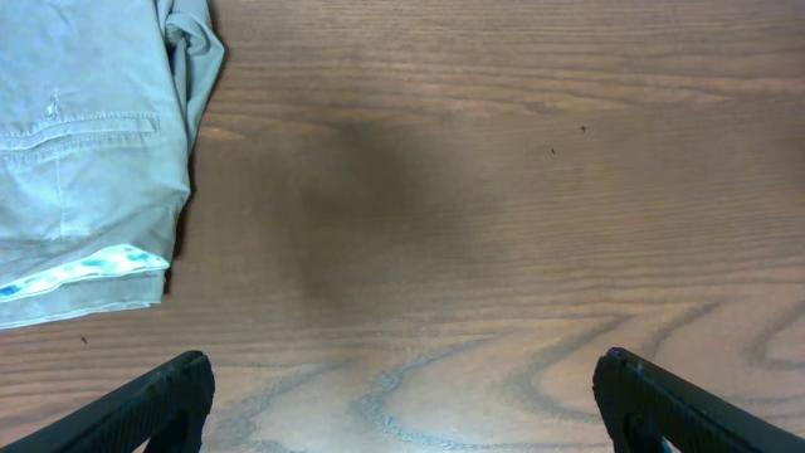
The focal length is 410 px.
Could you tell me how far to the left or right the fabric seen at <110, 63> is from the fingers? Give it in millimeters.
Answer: Roughly 215 mm to the left for the fabric seen at <110, 63>.
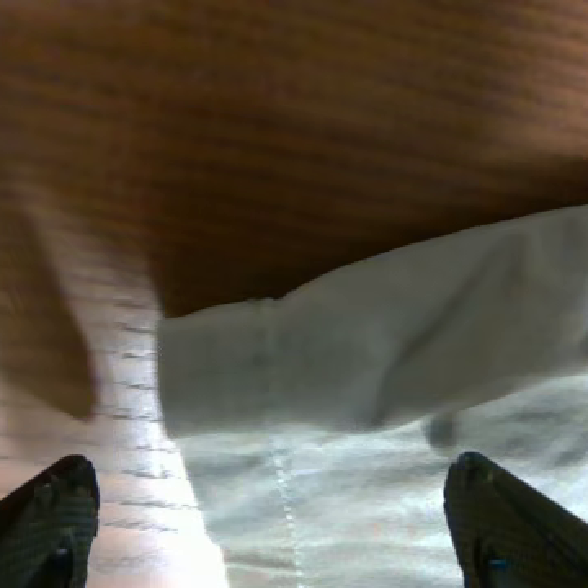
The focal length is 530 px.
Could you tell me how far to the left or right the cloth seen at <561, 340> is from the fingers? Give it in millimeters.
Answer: Roughly 58 mm to the right for the cloth seen at <561, 340>.
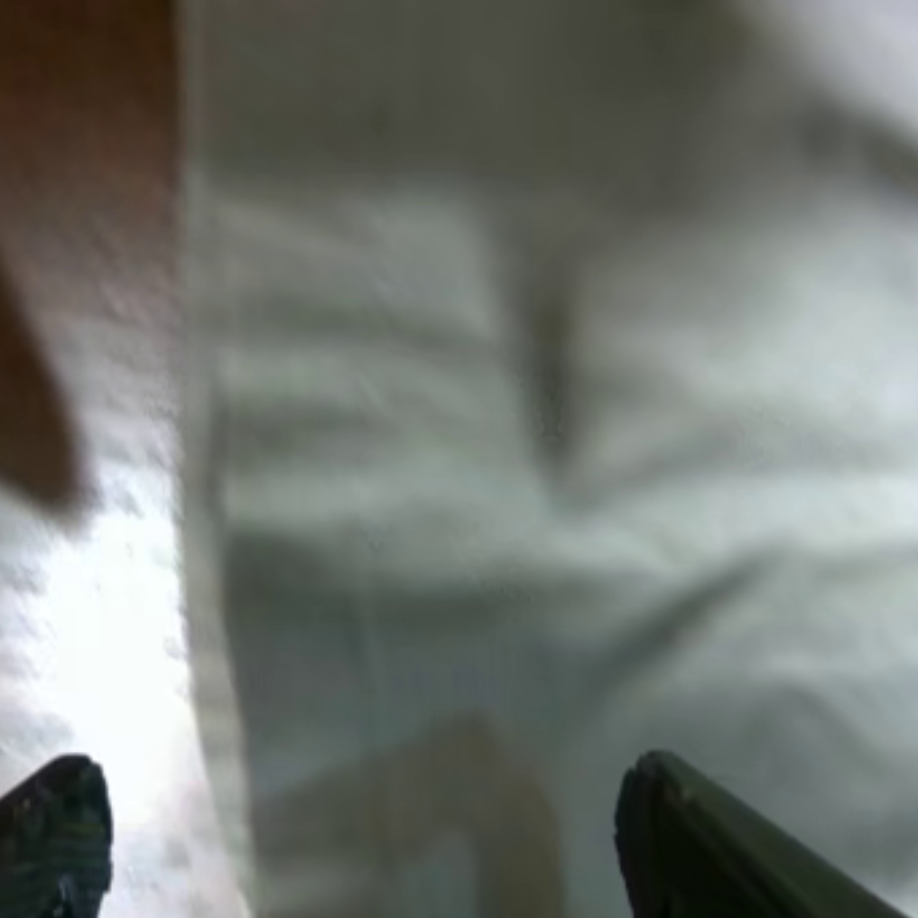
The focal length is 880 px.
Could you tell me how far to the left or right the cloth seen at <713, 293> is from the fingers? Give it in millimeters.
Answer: Roughly 48 mm to the right for the cloth seen at <713, 293>.
